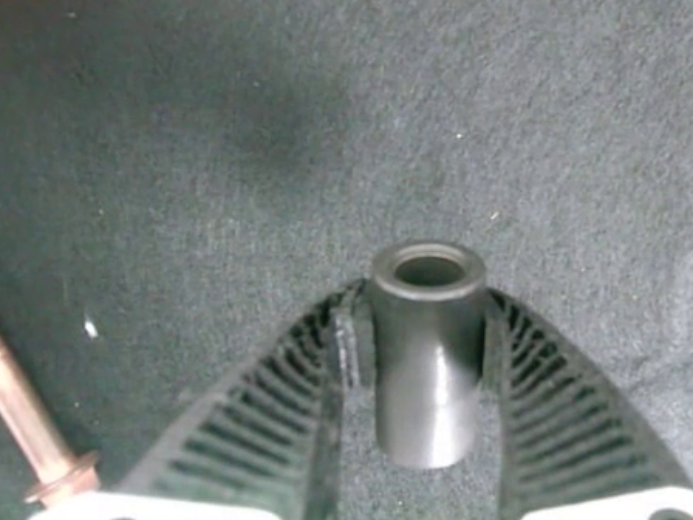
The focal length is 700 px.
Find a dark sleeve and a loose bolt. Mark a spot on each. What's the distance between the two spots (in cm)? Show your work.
Dark sleeve: at (426, 367), depth ≈ 11.8 cm
Loose bolt: at (13, 404), depth ≈ 20.1 cm
Difference in the image plane ≈ 12.3 cm
Depth difference = 20.1 - 11.8 = 8.3 cm
Straight-line distance = sqrt(difference in the image plane^2 + depth difference^2) = sqrt(12.3^2 + 8.3^2) = 14.8 cm
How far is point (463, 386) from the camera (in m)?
0.122
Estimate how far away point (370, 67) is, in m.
0.188
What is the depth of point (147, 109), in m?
0.194
